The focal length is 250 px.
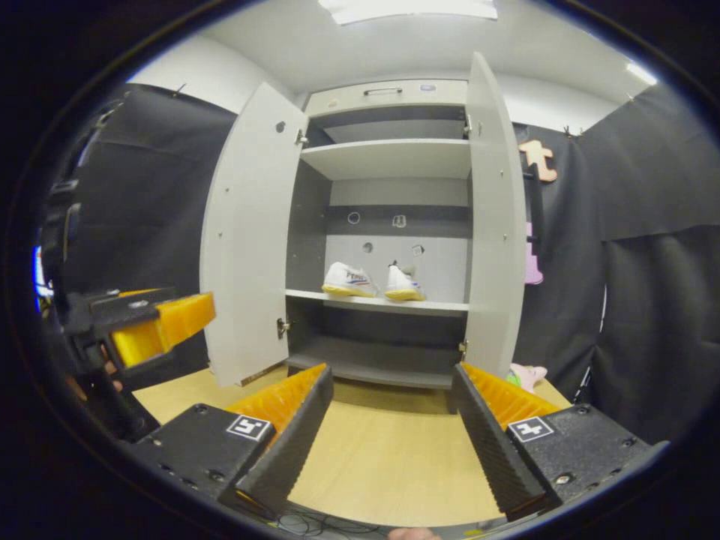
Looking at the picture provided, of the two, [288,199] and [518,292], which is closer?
[518,292]

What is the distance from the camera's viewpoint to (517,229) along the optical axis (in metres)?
0.226

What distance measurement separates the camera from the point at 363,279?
59.8 cm

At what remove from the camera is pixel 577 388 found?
0.710m

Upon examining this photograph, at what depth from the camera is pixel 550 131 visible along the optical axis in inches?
31.58

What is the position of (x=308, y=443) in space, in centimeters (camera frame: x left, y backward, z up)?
(2.9, -8.5, -9.4)

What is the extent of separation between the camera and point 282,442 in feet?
0.214

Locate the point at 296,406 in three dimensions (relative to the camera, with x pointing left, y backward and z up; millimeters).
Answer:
(34, -98, -75)

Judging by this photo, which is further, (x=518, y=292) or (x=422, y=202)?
(x=422, y=202)

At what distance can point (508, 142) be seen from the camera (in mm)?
224

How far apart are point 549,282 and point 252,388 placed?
1.216 meters

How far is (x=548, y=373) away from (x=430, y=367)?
2.678ft

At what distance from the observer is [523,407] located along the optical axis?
0.073 m

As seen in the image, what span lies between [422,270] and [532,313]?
58.3 centimetres

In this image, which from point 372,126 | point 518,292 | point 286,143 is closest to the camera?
point 518,292

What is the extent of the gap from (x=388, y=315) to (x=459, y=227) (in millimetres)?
407

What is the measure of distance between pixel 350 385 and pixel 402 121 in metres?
0.954

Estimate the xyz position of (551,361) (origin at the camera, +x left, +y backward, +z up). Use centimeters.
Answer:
(-89.0, -78.7, -49.4)

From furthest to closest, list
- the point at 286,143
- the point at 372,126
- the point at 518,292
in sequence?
the point at 372,126 → the point at 286,143 → the point at 518,292

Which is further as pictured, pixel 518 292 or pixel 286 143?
pixel 286 143

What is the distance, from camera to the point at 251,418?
73mm

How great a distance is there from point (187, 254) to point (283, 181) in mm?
518

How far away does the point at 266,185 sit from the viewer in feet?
1.675
